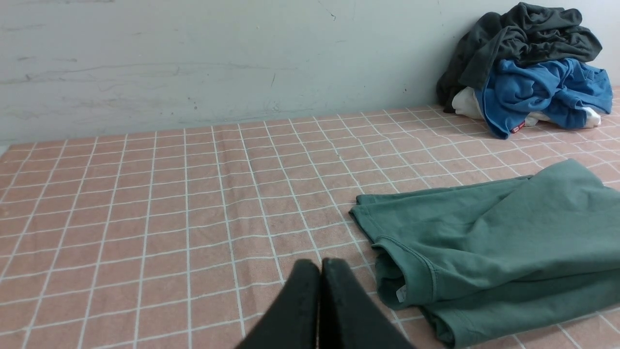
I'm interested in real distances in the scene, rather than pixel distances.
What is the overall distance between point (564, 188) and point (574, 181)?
2.7 cm

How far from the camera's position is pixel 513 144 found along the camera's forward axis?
0.742 metres

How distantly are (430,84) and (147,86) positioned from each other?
1.777 feet

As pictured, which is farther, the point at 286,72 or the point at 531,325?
the point at 286,72

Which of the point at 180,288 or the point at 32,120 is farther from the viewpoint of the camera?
the point at 32,120

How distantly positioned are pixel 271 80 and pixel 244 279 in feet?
1.469

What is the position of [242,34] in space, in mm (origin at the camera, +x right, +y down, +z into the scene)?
(-120, -252, 755)

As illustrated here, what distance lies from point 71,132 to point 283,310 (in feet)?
2.666

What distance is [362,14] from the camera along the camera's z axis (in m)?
0.785

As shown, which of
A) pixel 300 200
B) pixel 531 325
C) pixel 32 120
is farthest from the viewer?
pixel 32 120

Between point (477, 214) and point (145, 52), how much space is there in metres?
0.580

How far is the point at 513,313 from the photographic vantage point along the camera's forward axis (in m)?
0.400

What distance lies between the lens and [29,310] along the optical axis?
1.425 feet

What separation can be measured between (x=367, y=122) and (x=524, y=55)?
0.966 feet

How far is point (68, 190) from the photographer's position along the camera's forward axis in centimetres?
62.2

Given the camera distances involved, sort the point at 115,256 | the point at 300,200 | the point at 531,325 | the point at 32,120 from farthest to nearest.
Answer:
the point at 32,120, the point at 300,200, the point at 115,256, the point at 531,325

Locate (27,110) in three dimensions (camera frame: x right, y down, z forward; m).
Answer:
(-0.479, -0.117, 0.740)

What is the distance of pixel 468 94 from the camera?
80.6cm

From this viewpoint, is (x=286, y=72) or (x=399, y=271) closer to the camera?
(x=399, y=271)

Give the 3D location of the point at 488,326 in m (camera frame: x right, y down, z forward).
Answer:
(0.155, 0.129, 0.386)

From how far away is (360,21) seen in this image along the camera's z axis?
2.588 ft

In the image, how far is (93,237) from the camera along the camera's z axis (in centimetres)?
53.2

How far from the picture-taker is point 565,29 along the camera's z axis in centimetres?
79.8
